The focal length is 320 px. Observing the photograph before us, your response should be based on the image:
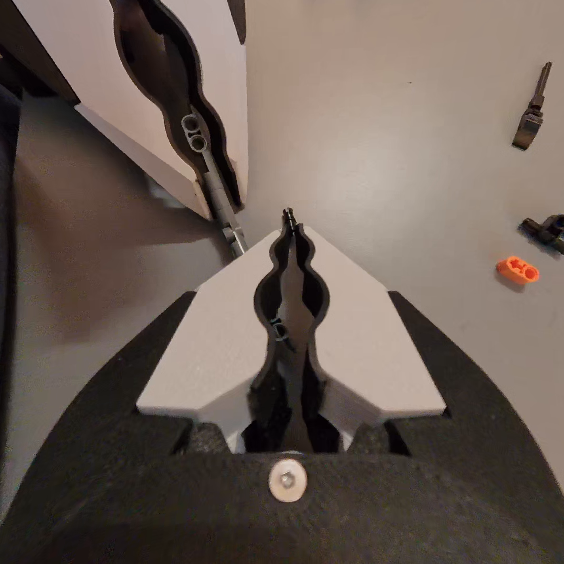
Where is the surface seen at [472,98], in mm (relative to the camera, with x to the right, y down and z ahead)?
(107, -104, 168)

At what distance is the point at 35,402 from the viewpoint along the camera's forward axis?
143mm

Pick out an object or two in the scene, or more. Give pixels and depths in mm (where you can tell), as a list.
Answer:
- grey beam (216, 186): 138 mm
- small black pin (289, 218)
- grey table (385, 126): 165 mm
- orange connector (517, 269): 143 mm

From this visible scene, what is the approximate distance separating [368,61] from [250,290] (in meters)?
0.162

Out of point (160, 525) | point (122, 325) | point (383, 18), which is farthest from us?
point (383, 18)

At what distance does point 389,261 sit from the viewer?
0.501ft

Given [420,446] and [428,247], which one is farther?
[428,247]

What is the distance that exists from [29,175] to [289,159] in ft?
0.430

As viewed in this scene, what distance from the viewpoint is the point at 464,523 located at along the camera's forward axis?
47 mm

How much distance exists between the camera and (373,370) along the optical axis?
7.2cm

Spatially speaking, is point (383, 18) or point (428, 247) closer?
point (428, 247)

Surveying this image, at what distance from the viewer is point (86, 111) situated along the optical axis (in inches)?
4.15

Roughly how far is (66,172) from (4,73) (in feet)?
0.564

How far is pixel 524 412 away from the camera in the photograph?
14.0cm

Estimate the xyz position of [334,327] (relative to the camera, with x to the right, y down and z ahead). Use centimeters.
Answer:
(1.4, 1.1, 8.3)

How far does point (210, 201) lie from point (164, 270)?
3.9cm

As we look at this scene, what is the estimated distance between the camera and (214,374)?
7.2 centimetres

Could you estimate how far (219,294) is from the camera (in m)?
0.094
